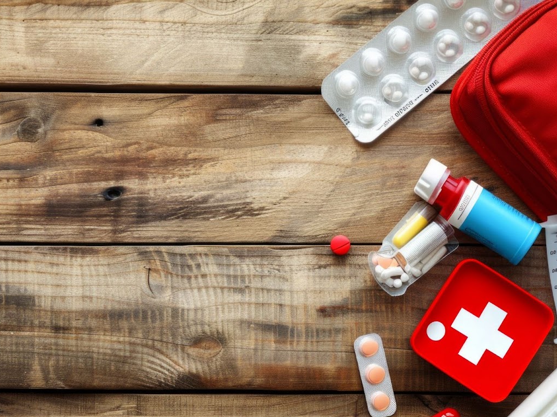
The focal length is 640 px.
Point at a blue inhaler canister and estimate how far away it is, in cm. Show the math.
Location: (477, 212)
Edge pixels: (422, 174), (530, 247)
Size in pixels = √((530 - 422)² + (247 - 174)²) = 130 px
Physical size ≈ 7.9 cm
Distance = focal length × physical size / size in pixels = 640 × 7.9 / 130 = 38.9 cm
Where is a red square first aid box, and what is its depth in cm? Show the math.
Location: (483, 329)
Edge pixels: (442, 286), (522, 373)
Size in pixels = √((522 - 442)² + (373 - 286)²) = 118 px
Physical size ≈ 7.4 cm
Distance = focal length × physical size / size in pixels = 640 × 7.4 / 118 = 40.1 cm
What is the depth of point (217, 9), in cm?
41.2
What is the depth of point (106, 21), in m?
0.412
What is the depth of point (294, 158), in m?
0.410
